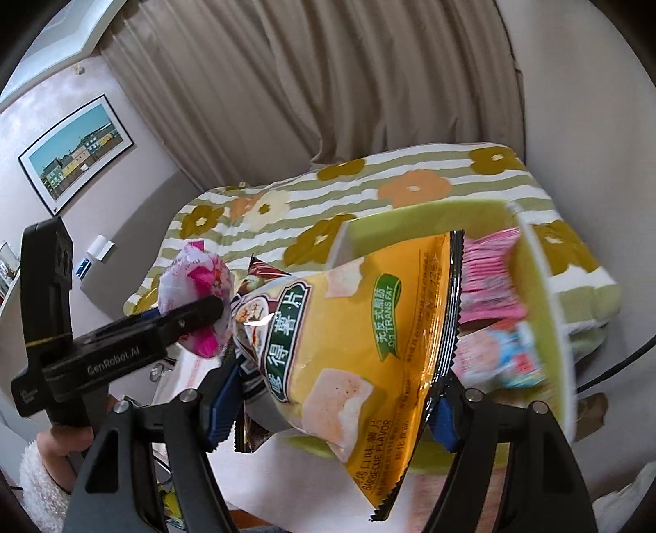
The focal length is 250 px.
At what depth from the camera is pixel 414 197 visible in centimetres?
80.7

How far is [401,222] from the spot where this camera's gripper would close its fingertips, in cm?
25.9

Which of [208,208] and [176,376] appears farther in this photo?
[208,208]

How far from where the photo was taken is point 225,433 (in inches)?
2.73

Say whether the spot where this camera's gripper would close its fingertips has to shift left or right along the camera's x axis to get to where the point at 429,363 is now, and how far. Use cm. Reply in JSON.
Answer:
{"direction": "right", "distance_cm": 3.3}

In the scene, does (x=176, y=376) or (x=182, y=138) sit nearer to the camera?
(x=176, y=376)

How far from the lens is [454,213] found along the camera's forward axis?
1.009 feet

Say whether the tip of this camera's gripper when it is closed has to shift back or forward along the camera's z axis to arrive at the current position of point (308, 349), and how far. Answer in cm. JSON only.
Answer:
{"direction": "back", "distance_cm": 5.1}

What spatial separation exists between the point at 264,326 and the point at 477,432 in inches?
3.00

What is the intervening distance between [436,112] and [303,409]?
4.561ft

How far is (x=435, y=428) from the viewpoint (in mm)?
74

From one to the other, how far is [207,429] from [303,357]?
0.129 feet

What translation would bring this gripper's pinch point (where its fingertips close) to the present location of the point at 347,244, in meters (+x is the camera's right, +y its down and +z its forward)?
(0.026, -0.085, 0.218)

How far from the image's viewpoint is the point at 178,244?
3.885ft

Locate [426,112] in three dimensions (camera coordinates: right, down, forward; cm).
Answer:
(49.9, -84.6, 100.6)

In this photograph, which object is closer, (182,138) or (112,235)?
(112,235)

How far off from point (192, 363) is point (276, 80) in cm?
135.7

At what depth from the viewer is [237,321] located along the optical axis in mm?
89

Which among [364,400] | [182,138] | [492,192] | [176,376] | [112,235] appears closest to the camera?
[364,400]

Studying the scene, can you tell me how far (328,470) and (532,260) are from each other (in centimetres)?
33.8

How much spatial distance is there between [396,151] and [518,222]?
3.112 ft

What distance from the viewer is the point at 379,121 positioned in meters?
1.150

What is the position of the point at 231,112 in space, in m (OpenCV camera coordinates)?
(-0.581, -1.005, 1.199)

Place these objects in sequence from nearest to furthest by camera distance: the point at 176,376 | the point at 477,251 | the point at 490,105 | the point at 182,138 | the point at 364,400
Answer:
the point at 364,400
the point at 477,251
the point at 176,376
the point at 490,105
the point at 182,138

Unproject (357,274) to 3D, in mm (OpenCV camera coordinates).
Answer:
(10, -2, 86)

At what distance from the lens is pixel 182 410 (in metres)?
0.062

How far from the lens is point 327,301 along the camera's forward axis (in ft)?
0.272
